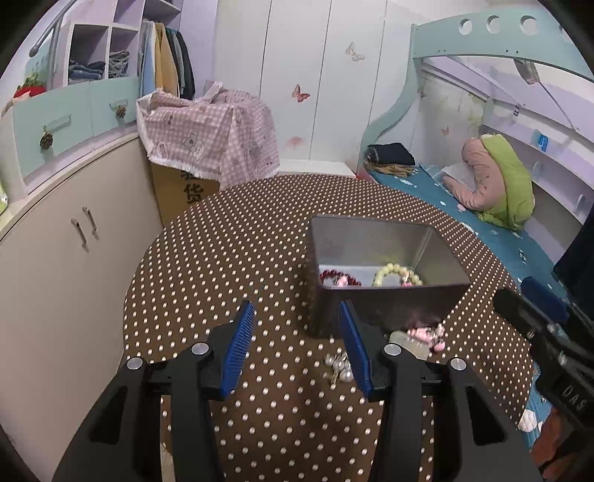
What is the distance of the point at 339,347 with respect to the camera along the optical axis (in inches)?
7.33

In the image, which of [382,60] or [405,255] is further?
[382,60]

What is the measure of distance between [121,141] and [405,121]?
1.832 metres

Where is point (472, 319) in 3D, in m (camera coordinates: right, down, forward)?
(0.208, 0.084, 0.208)

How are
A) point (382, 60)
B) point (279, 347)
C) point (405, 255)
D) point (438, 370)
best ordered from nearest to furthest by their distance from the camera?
point (438, 370) → point (279, 347) → point (405, 255) → point (382, 60)

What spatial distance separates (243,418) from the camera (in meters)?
0.130

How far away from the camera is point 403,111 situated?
4.549 feet

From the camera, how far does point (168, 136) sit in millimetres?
781

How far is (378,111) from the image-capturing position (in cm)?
141.8

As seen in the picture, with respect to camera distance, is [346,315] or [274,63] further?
[274,63]

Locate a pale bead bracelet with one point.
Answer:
(397,269)

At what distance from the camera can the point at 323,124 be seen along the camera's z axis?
148.6 centimetres

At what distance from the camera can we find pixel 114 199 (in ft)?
2.155

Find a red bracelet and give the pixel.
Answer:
(336, 277)

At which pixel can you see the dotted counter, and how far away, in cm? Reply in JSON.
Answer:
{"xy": [238, 252], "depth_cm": 27.5}

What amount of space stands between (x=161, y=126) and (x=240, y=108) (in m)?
0.354

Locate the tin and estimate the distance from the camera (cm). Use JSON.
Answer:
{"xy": [386, 308], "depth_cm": 16.7}

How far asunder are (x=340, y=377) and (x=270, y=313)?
8.8cm

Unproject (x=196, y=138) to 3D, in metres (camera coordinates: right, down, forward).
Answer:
(-0.414, -0.450, 0.796)

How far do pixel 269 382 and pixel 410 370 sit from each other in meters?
0.129

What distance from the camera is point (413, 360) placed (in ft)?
0.215
